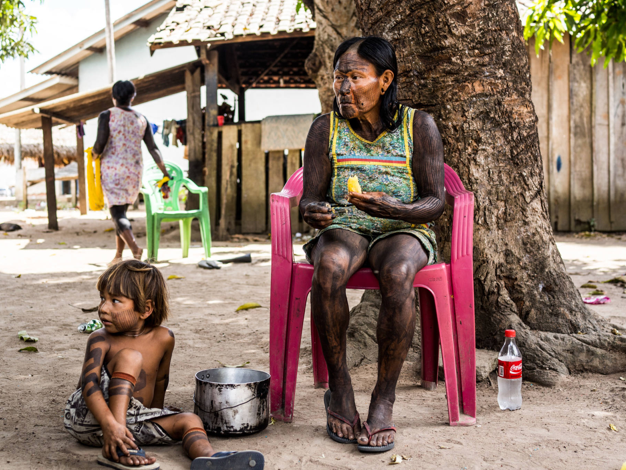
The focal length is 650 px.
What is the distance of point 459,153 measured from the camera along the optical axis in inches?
120

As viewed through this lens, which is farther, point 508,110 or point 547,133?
point 547,133

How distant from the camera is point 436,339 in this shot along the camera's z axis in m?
2.90

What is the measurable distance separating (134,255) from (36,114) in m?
5.52

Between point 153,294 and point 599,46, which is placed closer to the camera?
point 153,294

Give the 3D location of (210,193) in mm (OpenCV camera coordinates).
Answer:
(-1488, -606, 9342)

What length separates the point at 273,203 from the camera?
2.60 m

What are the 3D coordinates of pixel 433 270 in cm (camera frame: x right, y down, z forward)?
(45, 13, 243)

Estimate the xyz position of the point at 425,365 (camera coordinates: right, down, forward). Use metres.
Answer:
(0.51, 0.59, 2.96)

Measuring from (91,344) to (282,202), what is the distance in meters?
0.91

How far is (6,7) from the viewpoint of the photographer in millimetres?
9995

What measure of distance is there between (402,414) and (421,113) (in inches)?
47.0

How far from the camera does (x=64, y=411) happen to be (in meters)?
2.15

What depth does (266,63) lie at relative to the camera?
11827mm

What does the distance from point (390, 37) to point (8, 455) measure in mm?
2389

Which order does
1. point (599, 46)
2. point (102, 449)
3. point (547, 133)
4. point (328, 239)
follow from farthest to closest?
point (547, 133) → point (599, 46) → point (328, 239) → point (102, 449)

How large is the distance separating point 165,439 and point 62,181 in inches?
997

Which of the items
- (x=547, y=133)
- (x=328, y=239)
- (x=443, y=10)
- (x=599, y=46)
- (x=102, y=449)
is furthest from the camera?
(x=547, y=133)

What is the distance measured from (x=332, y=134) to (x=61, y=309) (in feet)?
9.13

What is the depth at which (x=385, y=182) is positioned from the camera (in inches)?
101

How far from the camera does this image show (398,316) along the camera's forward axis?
7.46ft

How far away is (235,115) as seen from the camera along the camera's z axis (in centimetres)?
1538

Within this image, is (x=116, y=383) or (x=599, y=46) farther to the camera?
(x=599, y=46)
